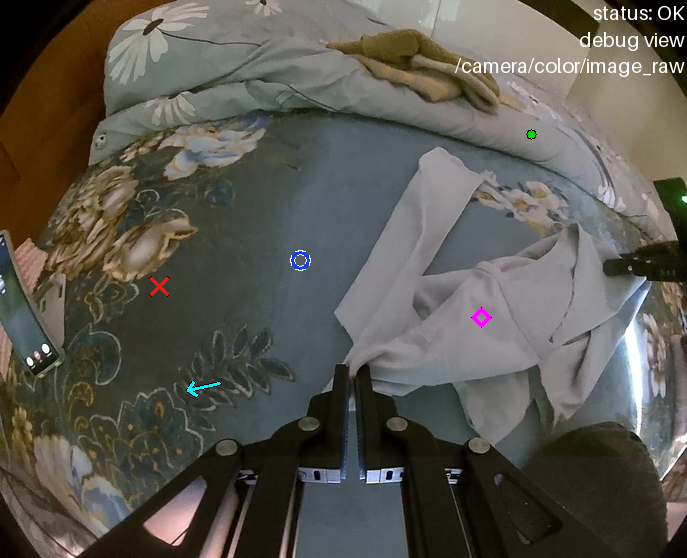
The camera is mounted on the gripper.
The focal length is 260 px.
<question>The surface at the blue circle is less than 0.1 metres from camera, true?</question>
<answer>No</answer>
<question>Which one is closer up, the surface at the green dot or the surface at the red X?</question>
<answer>surface at the red X</answer>
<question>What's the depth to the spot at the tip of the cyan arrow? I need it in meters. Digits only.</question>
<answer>0.178</answer>
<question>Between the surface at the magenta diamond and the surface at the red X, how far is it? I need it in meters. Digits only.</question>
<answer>0.279</answer>
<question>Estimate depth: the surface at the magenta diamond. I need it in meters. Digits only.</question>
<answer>0.142</answer>
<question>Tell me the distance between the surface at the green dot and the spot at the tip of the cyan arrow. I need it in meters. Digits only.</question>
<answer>0.638</answer>
